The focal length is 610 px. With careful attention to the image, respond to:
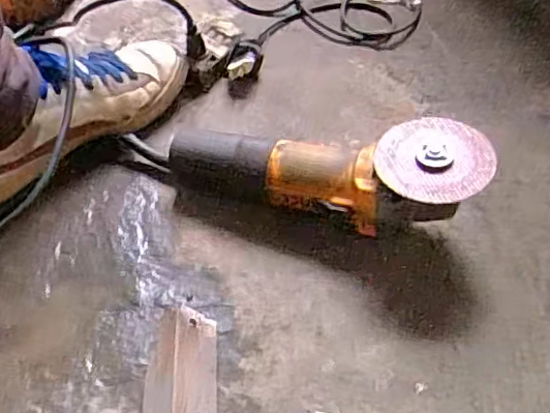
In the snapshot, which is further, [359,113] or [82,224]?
[359,113]

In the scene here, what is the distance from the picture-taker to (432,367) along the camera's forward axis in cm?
47.8

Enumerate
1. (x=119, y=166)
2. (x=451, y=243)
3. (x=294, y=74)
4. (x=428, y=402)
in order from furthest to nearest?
(x=294, y=74) → (x=119, y=166) → (x=451, y=243) → (x=428, y=402)

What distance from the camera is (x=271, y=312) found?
0.517 metres

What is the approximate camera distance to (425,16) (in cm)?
77.2

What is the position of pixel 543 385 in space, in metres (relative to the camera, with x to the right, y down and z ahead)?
(0.204, 0.136, 0.467)

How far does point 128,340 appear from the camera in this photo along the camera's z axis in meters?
0.507

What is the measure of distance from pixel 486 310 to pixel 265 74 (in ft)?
1.210

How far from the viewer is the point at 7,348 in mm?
510

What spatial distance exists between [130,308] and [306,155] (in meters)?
0.203

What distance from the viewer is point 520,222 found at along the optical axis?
564 millimetres

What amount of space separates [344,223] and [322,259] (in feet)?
0.131

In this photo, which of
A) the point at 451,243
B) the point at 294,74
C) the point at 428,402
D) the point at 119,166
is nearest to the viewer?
the point at 428,402

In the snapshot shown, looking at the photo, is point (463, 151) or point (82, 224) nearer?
point (463, 151)

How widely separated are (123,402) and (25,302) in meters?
0.138

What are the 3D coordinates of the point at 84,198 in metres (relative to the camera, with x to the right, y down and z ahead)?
(-0.191, -0.008, 0.617)

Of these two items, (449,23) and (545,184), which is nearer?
(545,184)

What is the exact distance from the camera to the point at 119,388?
18.92 inches

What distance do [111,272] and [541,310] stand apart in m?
0.373

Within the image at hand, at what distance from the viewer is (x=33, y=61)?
0.558 metres

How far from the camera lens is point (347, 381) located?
476 mm

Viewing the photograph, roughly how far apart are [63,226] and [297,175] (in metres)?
0.235

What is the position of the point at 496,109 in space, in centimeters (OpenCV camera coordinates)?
(24.1, -10.6, 66.8)
